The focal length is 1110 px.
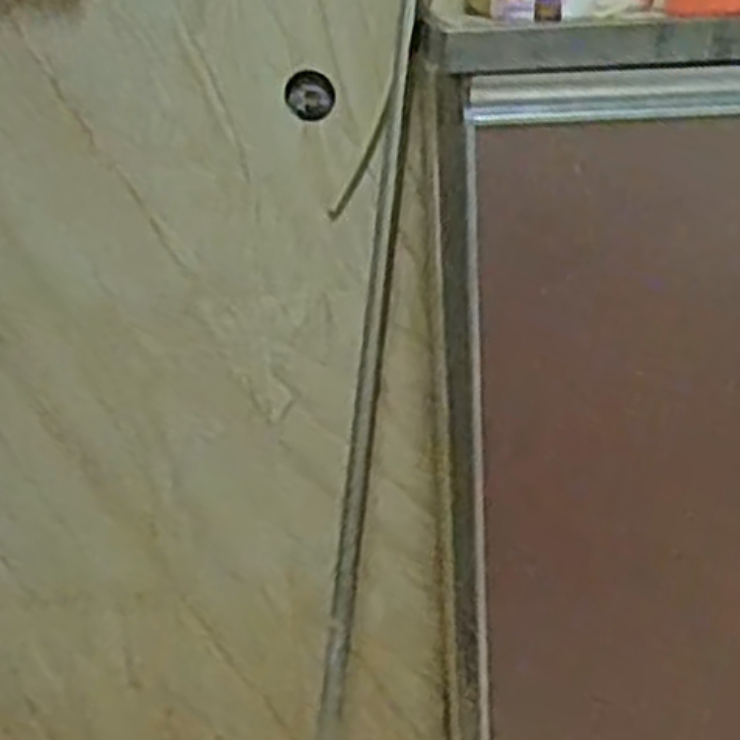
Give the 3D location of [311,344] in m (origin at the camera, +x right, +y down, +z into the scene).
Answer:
(-0.053, -0.024, 1.032)

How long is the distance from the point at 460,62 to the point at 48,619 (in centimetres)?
72.7

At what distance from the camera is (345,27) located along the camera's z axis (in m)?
0.93

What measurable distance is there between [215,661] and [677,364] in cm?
58.1

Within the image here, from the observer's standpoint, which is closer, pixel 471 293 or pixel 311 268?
pixel 471 293

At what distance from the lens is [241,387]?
3.449 ft

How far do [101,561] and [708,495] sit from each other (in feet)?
2.00

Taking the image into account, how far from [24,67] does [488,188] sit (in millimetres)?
452

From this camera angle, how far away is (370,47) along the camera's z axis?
0.93 metres

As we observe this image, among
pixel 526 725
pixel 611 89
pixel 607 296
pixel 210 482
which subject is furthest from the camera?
pixel 210 482

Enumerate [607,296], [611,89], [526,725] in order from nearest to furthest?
1. [611,89]
2. [607,296]
3. [526,725]

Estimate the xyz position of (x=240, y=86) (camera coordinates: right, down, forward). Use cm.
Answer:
(-11.0, -24.3, 94.9)

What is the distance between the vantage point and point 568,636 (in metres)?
0.95

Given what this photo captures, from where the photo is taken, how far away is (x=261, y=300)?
3.298 feet

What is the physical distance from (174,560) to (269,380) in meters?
0.23

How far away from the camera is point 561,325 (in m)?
0.84

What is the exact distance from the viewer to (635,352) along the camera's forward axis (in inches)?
33.99

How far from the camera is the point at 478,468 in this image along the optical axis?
2.859ft

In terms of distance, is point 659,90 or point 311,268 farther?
point 311,268

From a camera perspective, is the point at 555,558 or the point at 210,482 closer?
the point at 555,558

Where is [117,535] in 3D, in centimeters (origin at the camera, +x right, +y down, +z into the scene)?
(-25.1, 16.5, 114.7)

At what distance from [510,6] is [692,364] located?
314 mm

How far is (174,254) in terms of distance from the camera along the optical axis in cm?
101.6
